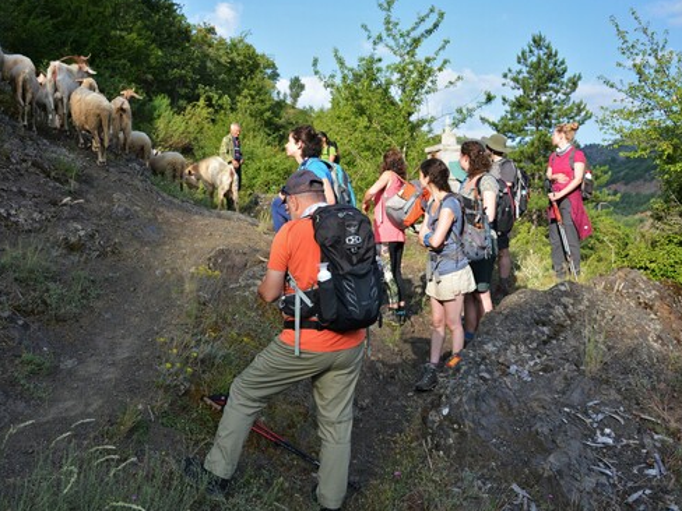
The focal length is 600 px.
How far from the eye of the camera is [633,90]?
9.04 meters

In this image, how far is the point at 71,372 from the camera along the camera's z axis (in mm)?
4638

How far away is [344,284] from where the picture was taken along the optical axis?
3488 millimetres

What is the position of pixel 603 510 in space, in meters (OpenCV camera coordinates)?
(1.61, 1.56, 3.71)

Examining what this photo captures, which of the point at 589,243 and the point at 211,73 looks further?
the point at 211,73

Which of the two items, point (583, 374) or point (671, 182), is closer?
point (583, 374)

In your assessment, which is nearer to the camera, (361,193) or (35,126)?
(35,126)

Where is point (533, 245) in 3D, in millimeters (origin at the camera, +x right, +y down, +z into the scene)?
(4354, -237, 13714)

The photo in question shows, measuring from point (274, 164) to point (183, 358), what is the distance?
15.2m

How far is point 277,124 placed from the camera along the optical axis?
28627mm

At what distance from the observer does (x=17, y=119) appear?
9262 mm

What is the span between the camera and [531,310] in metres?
6.11

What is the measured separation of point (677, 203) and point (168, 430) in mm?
7521

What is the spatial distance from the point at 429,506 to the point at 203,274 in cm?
380

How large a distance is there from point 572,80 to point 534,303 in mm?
31558

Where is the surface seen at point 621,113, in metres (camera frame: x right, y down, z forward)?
(4.18, -2.12, 9.07)

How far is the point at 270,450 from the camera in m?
4.48

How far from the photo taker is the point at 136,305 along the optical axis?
5939 mm

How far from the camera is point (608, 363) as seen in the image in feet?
17.3

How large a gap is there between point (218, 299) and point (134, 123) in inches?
507

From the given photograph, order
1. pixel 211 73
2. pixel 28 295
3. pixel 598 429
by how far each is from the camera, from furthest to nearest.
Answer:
pixel 211 73 → pixel 28 295 → pixel 598 429

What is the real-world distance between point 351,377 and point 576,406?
2.00 m

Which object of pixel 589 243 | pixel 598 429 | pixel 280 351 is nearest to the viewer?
pixel 280 351
